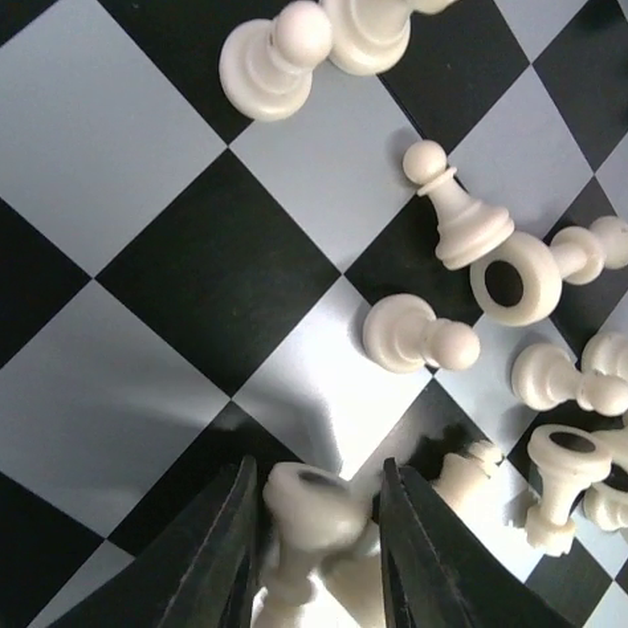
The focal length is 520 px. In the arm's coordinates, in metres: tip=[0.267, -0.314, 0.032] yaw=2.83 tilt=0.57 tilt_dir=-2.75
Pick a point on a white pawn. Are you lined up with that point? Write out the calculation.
White pawn: pixel (249, 68)
Going straight down, the gripper lands at: (321, 493)
Gap right in the image ~ -0.014 m
Gap up in the image ~ 0.073 m
Image right, in the arm's axes = (cos(yaw), sin(yaw)) = (cos(2.83), sin(2.83)) = (-0.952, 0.307)
Image up, in the arm's axes = (-sin(yaw), cos(yaw)) = (-0.307, -0.952)
Move = gap right * image right + gap up * image up = -0.014 * (-0.952, 0.307) + 0.073 * (-0.307, -0.952) = (-0.009, -0.074) m
New position = tip + move = (0.267, -0.314) + (-0.009, -0.074) = (0.258, -0.388) m
Distance to move = sqrt((-0.009)**2 + (-0.074)**2) = 0.075 m
Lined up (within 0.02 m)? 0.075 >= 0.02, so no
